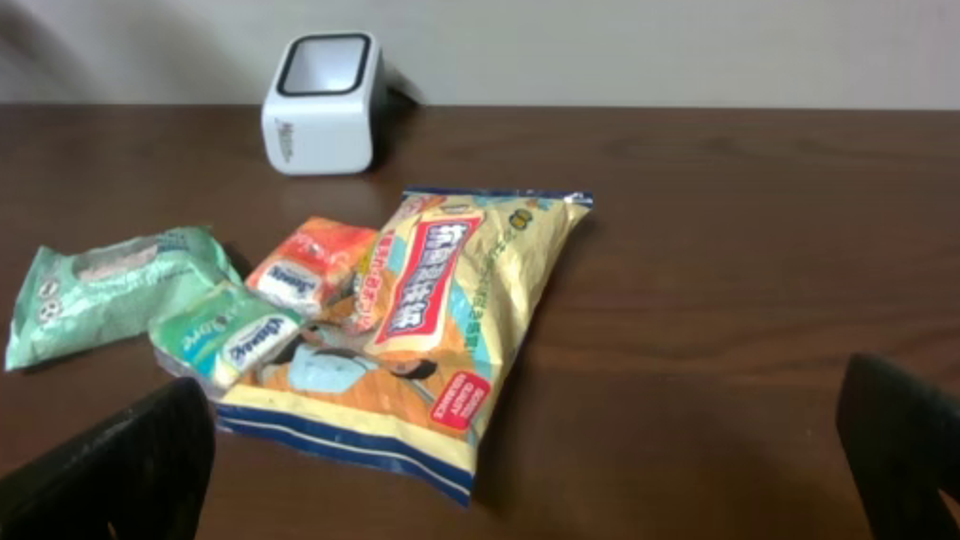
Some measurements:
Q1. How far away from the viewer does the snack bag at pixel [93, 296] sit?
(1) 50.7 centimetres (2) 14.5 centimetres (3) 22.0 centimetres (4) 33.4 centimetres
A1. 4

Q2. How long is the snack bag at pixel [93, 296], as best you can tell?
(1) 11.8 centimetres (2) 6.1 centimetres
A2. 1

